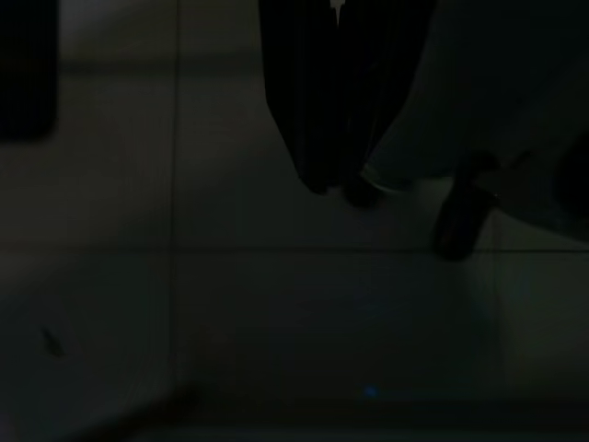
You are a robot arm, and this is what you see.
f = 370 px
**Question:** How far into the scene is the surface at (178, 350), counting from the camera?
1) 107.6cm
2) 172.8cm
3) 67.0cm
4) 41.7cm
**Answer:** 3

**Question:** How far into the scene is the surface at (172, 362), counting from the camera?
1) 21.2cm
2) 37.7cm
3) 67.1cm
4) 119.3cm
**Answer:** 3

**Question:** How far into the scene is the surface at (183, 293), counting from the camera?
1) 67.3cm
2) 44.5cm
3) 29.4cm
**Answer:** 1

**Question:** How far into the scene is the surface at (172, 143), counting from the camera?
1) 68.2cm
2) 31.0cm
3) 149.8cm
**Answer:** 1

**Question:** How far into the scene is the surface at (168, 323), counting from the camera?
1) 67.4cm
2) 129.0cm
**Answer:** 1

**Question:** How far into the scene is the surface at (348, 126), counting from the camera?
1) 7.8cm
2) 15.8cm
3) 1.9cm
4) 3.8cm
**Answer:** 1

**Question:** Depth to the surface at (160, 298), please.
1) 129.1cm
2) 245.7cm
3) 67.8cm
**Answer:** 3

